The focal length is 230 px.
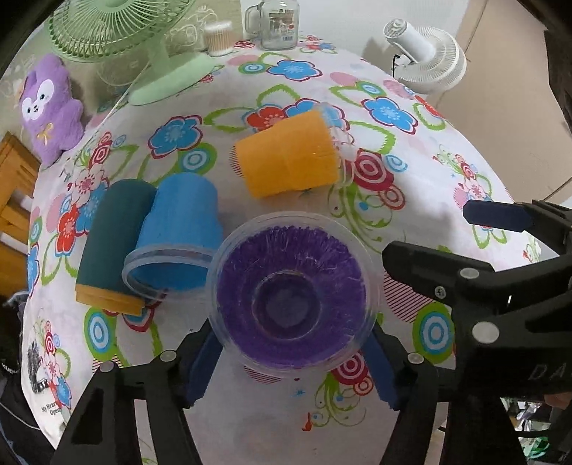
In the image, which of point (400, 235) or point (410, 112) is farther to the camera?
point (410, 112)

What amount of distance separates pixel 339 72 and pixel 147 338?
1.475 ft

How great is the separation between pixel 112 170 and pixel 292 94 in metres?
0.262

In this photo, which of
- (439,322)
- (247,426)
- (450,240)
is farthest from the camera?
(450,240)

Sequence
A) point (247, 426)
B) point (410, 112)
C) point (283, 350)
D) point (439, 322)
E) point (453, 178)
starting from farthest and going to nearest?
point (410, 112)
point (453, 178)
point (439, 322)
point (247, 426)
point (283, 350)

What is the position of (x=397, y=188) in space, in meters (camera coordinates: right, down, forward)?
(0.115, -0.047, 0.212)

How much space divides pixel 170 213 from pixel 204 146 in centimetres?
13.4

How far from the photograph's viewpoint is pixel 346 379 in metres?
0.143

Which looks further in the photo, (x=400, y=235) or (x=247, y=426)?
(x=400, y=235)

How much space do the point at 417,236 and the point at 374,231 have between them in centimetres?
4.7

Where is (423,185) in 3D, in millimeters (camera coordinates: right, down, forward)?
(152, -55, 216)

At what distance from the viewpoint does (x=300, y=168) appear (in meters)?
0.162

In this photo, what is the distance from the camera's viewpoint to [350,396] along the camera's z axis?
0.137 meters

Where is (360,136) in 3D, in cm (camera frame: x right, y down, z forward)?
(8.6, -11.5, 24.1)

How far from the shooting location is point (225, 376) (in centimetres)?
14.3

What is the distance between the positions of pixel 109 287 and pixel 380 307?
0.206m

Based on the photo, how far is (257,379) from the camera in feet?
0.470

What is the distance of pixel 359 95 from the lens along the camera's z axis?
281 mm

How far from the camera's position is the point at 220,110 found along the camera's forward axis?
259mm

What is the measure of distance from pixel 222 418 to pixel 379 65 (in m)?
1.067

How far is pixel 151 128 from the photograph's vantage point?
0.254m

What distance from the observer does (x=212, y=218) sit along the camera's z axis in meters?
0.151

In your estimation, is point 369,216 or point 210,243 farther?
point 369,216
